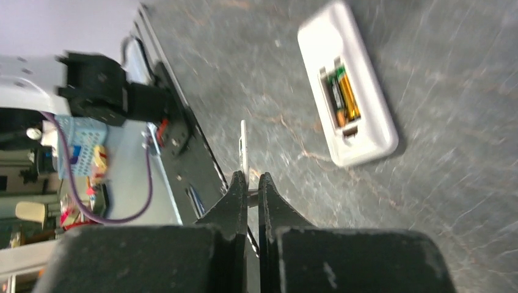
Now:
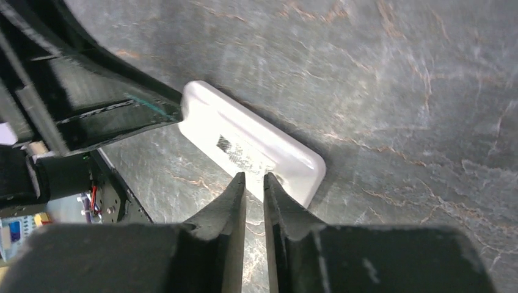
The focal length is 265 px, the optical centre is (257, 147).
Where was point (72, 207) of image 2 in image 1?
[132, 143]
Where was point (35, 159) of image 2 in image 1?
[130, 81]
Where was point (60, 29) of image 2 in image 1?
out of view
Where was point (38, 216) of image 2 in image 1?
[97, 147]
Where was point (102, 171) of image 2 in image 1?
[178, 107]
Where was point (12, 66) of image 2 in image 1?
out of view
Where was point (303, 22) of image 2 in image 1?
out of view
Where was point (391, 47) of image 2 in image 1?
out of view
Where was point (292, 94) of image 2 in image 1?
[404, 39]
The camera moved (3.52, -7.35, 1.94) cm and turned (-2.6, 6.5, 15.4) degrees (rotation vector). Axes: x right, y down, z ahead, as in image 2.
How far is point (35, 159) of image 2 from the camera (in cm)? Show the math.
In image 1: (130, 81)
Lens distortion: small
Corrected for the turn = (130, 81) rotated by (2.6, -6.5, -15.4) degrees = (73, 107)
Parallax in y = 107 - 159 = -52 px
Pixels from centre = 107 - 147 = -40 px
Depth = (focal length * move down - pixels from centre * move ahead) / parallax = (265 * (-7.35) - (-40) * 1.94) / (-52) = (-1947.75 - (-77.6)) / (-52) = -1870.15 / (-52) = 36.0 cm
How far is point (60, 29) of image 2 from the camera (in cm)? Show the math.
In image 1: out of view, so can't triangulate
Depth by eye ~ 18.5 cm
